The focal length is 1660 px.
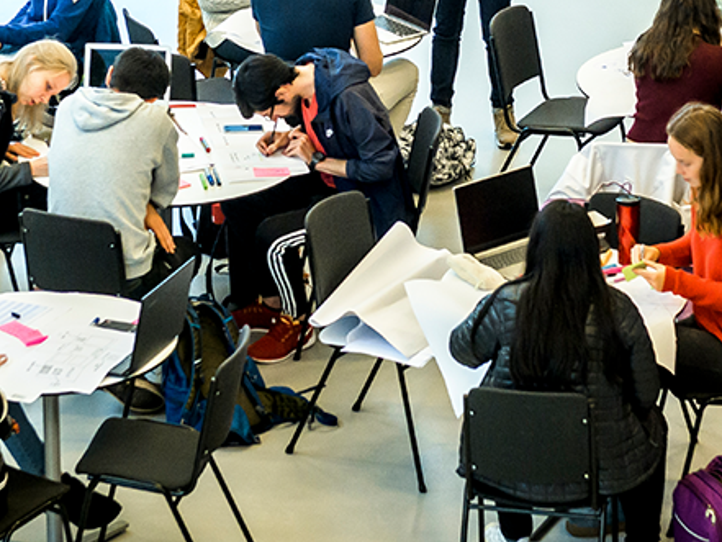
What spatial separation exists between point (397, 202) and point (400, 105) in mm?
1133

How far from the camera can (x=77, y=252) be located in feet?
18.4

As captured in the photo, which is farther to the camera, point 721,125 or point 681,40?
point 681,40

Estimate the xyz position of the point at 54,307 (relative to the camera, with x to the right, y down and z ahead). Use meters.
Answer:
(-0.91, 0.11, 5.09)

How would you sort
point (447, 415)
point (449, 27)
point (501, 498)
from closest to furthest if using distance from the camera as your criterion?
point (501, 498) → point (447, 415) → point (449, 27)

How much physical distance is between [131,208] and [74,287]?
0.32 metres

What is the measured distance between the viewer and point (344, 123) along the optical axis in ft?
20.0

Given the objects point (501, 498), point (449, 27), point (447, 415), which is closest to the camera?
point (501, 498)

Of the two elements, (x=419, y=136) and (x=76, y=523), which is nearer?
(x=76, y=523)

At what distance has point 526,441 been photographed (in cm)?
444

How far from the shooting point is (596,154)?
5.96m

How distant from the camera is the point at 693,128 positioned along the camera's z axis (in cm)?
490

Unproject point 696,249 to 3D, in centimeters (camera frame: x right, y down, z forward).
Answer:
(103, -6, 503)

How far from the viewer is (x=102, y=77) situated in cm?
719

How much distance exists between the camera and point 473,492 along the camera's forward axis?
15.3 feet

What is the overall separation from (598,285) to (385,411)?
1717mm

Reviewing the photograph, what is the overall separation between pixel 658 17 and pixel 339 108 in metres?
1.26

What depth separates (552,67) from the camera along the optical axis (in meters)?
9.00

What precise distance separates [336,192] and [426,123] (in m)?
0.43

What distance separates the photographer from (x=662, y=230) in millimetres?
5597

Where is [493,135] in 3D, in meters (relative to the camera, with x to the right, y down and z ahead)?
(0.66, -0.68, 8.30)

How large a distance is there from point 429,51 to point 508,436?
5.11 m
